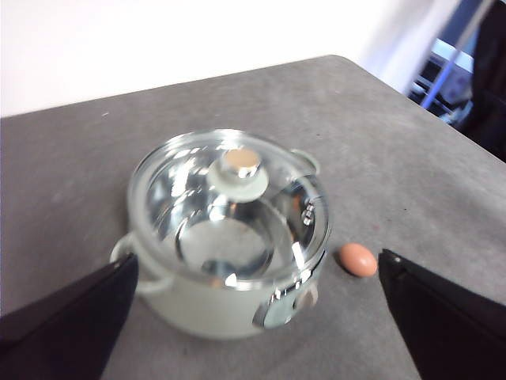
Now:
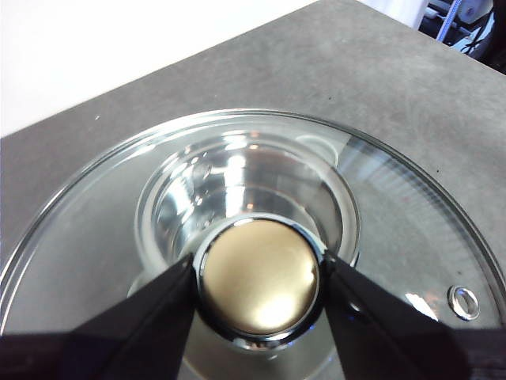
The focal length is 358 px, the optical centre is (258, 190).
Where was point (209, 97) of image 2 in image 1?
[211, 115]
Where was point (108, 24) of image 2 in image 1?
[133, 36]
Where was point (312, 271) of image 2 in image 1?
moved
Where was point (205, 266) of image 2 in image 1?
moved
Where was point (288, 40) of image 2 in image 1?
[288, 82]
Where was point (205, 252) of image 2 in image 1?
moved
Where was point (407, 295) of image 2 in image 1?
hidden
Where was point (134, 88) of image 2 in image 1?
[144, 96]
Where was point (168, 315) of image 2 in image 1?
on the gripper
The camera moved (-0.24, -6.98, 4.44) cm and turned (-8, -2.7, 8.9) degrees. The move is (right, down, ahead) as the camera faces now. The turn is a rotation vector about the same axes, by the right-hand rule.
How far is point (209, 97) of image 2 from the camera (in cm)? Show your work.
Match in image 1: (211, 115)
Lens distortion: small
With the camera's turn undone = (211, 115) rotated by (8, 2.7, -8.9) degrees = (211, 69)
Shift in y = 69 − 97 = -28 px
Pixels from centre = 69 − 190 = -121 px
Depth = (focal length × move down − pixels from centre × move ahead) / shift = (358 × (-6.98) − (-121) × 4.44) / (-28) = (-2498.84 − (-537.24)) / (-28) = -1961.6 / (-28) = 70.1 cm
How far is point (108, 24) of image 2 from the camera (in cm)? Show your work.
Match in image 1: (133, 36)
Lens distortion: small
With the camera's turn undone = (133, 36) rotated by (8, 2.7, -8.9) degrees = (116, -2)
Shift in y = -2 − 24 = -26 px
Pixels from centre = -2 − 190 = -192 px
Depth = (focal length × move down − pixels from centre × move ahead) / shift = (358 × (-6.98) − (-192) × 4.44) / (-26) = (-2498.84 − (-852.48)) / (-26) = -1646.36 / (-26) = 63.3 cm
